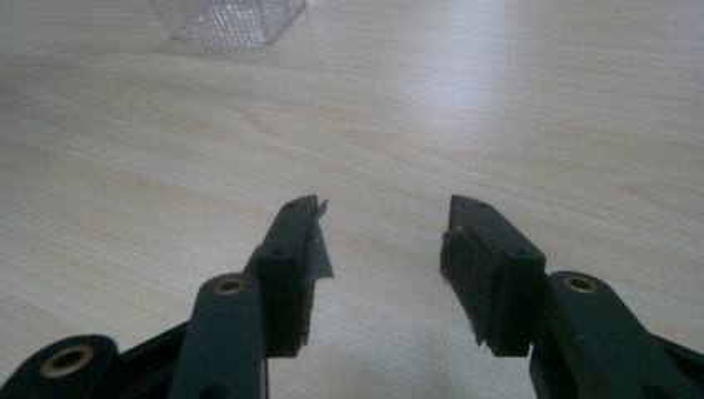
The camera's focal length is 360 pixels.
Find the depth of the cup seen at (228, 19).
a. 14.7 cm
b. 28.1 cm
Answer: b.
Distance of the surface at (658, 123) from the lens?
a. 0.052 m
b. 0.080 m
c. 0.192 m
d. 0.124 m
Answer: c.
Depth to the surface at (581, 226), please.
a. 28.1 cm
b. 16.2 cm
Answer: b.
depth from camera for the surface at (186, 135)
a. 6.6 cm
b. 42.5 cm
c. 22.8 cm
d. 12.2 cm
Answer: c.
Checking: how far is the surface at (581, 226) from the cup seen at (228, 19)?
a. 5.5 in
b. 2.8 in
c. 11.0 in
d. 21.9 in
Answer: c.
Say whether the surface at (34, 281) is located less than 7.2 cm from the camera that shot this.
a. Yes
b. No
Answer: b.
